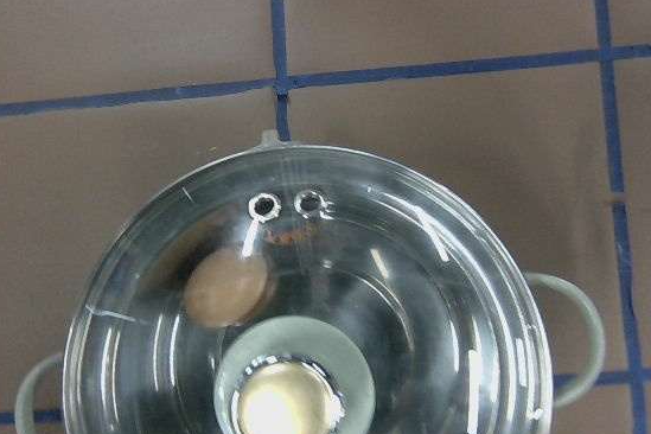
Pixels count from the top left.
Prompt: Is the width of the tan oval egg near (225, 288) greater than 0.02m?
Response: Yes

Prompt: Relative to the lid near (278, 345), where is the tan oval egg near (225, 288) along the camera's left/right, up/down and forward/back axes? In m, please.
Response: left by 0.045, up by 0.017 and forward by 0.122

